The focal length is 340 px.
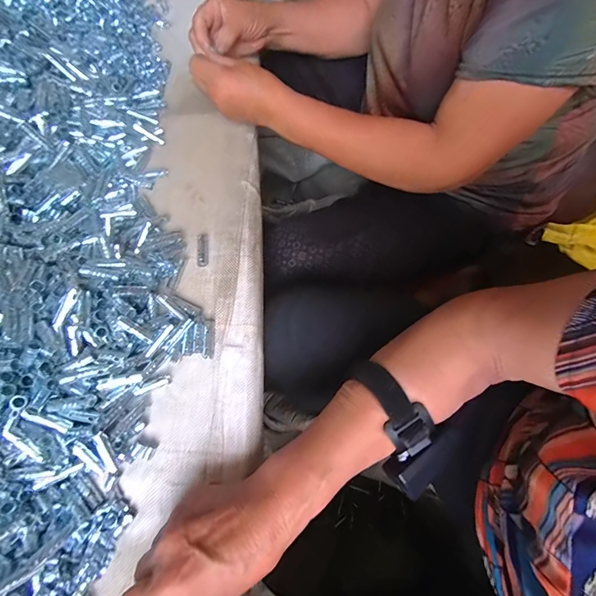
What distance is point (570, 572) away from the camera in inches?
8.03

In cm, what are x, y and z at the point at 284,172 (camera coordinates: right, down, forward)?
(-2.9, -27.2, 74.5)

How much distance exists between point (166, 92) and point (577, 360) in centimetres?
59.5

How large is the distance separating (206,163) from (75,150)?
0.16m

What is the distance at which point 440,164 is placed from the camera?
15.28 inches

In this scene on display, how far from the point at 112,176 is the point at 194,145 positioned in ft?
0.38

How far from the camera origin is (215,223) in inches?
16.31

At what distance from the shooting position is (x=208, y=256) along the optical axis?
400mm

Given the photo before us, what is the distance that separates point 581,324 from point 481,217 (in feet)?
1.23

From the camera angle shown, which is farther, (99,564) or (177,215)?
(177,215)

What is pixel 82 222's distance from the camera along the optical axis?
0.41 metres

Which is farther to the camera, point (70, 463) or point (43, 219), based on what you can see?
point (43, 219)

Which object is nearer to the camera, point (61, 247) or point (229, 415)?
point (229, 415)

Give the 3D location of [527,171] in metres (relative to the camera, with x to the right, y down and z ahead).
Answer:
(0.307, -0.169, 0.462)

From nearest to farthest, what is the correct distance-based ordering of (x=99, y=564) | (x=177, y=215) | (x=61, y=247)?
(x=99, y=564), (x=61, y=247), (x=177, y=215)

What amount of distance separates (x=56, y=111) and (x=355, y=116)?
37.4 centimetres

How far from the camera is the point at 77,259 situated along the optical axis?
1.201 feet

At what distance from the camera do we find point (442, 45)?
0.39 m

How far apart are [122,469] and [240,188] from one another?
13.01 inches

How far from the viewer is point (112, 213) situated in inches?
15.96

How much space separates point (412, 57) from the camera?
1.422 feet

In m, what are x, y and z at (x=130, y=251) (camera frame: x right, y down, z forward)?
(-0.194, -0.054, 0.398)

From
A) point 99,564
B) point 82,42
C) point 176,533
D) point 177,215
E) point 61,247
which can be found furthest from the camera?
point 82,42
